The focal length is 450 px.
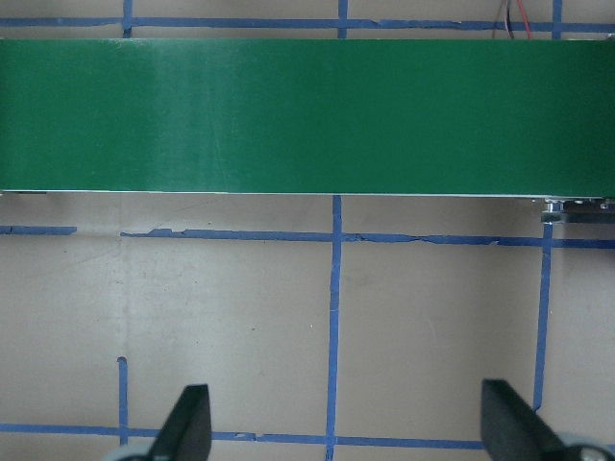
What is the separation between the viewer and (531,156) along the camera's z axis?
427 mm

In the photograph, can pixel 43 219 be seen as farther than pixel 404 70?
Yes

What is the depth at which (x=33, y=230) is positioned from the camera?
0.519 m

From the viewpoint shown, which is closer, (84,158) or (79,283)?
(84,158)

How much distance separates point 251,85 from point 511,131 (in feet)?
0.829

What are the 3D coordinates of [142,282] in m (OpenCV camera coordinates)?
(-0.194, 0.061, 0.519)

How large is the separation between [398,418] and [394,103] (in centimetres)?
35.4

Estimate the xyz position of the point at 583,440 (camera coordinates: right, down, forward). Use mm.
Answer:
(319, 244, 516)

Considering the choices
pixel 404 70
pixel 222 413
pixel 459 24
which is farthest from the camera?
pixel 222 413

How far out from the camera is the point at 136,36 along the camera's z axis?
0.504 meters

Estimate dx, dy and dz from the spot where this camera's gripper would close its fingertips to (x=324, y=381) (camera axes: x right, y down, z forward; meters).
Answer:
(0.005, 0.119, 0.360)

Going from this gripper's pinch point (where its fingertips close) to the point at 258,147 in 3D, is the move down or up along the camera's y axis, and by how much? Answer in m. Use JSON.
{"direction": "up", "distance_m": 0.138}

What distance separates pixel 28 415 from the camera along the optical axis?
0.532 m

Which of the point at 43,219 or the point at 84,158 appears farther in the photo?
the point at 43,219

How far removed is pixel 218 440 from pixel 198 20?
48.5cm

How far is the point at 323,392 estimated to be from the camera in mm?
521

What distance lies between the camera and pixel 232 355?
1.711ft

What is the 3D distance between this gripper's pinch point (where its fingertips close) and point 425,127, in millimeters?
325

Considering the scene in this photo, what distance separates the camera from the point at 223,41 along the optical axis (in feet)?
1.407

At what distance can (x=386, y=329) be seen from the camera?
515mm

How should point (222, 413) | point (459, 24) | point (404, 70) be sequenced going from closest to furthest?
point (404, 70) → point (459, 24) → point (222, 413)

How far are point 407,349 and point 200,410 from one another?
41.7 cm

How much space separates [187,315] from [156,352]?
5.9 centimetres

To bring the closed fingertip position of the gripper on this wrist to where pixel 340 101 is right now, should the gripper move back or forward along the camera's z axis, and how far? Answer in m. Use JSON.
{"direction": "forward", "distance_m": 0.268}

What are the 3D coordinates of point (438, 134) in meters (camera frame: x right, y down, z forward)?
(0.123, -0.092, 0.427)

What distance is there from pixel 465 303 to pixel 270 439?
0.278 m

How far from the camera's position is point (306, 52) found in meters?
0.426
